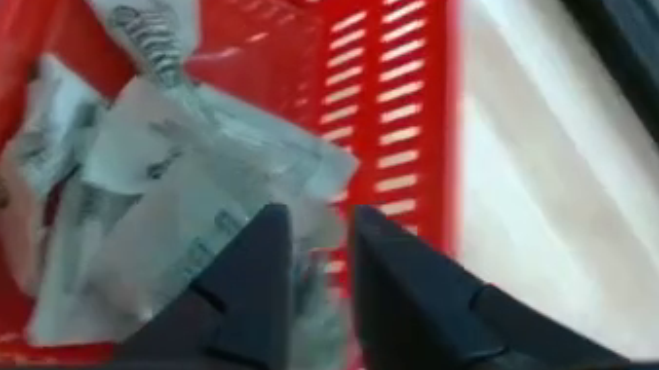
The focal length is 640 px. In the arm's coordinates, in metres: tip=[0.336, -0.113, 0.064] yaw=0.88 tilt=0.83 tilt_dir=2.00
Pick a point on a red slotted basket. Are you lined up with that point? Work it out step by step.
Red slotted basket: at (236, 37)
Going straight down, the gripper lands at: (188, 288)
Gap right in the picture ≈ 0.011 m
Gap up in the picture ≈ 0.081 m
Picture right, in the arm's axes = (cos(yaw), sin(yaw)) = (cos(0.88), sin(0.88)) = (0.637, 0.771)
Picture up, in the arm's axes = (-sin(yaw), cos(yaw)) = (-0.771, 0.637)
Move = gap right · picture right + gap up · picture up = 0.011 · (0.637, 0.771) + 0.081 · (-0.771, 0.637) = (-0.055, 0.060) m
Target = tip + move = (0.336, -0.113) + (-0.055, 0.060) = (0.281, -0.053) m
Distance to move = √((-0.055)² + 0.060²) = 0.081 m
Lined up (within 0.02 m)? 0.081 ≥ 0.02, so no
